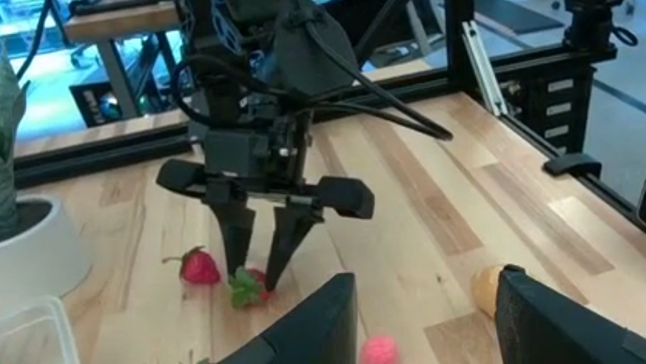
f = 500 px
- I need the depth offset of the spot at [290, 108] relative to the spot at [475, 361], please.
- 0.083 m
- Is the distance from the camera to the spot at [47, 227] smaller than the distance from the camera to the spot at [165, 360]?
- no
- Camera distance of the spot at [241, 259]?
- 0.454 m
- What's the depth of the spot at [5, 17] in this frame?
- 3.772 m
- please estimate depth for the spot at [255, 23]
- 0.443 m
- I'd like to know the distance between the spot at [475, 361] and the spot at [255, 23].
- 0.329 m
